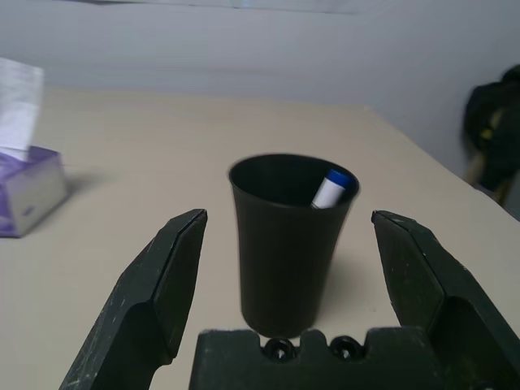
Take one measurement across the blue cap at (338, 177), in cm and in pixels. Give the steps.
Physical size: about 1.5 cm
Endpoints: (328, 173), (348, 182)
Size in pixels = sqrt((348 - 328)^2 + (182 - 173)^2) = 22 px
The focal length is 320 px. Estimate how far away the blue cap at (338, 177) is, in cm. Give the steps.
Distance = focal length * physical size / size in pixels = 320 * 1.5 / 22 = 21.8 cm
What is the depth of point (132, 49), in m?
1.259
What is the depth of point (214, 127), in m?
0.710
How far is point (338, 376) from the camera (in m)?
0.055
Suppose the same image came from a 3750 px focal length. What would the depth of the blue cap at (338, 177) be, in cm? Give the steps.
Distance = focal length * physical size / size in pixels = 3750 * 1.5 / 22 = 255.7 cm
